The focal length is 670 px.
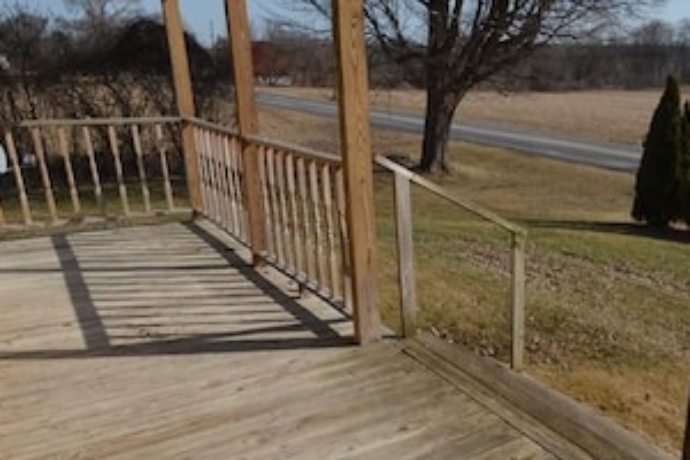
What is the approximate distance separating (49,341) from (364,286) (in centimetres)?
173

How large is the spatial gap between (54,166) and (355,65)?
33.8ft

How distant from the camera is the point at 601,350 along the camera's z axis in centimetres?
500

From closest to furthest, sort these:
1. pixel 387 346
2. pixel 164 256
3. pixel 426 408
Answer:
pixel 426 408, pixel 387 346, pixel 164 256

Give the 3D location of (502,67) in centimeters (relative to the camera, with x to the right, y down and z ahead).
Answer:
(326, -330, 1361)

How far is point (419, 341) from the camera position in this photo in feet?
11.2

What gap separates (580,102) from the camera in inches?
1379

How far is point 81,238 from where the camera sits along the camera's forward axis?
6076mm

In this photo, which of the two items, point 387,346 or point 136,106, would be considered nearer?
point 387,346

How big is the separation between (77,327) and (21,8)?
10015mm

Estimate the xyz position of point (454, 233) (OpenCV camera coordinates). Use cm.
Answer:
(148, 5, 884)

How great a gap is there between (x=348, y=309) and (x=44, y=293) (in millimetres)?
2103

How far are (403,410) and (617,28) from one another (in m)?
12.1

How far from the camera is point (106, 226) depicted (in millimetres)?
6383

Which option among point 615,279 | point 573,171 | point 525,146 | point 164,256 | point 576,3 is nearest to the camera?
point 164,256

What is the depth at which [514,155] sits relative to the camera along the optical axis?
60.1 ft

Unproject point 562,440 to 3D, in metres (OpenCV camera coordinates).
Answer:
(0.83, 0.81, 2.41)

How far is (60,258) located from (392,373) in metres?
3.29

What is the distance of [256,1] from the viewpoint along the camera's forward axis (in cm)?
1568

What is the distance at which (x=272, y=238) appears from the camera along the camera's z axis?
15.4ft

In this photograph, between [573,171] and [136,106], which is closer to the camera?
[136,106]

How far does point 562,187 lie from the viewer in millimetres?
14152

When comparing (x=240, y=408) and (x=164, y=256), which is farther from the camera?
(x=164, y=256)
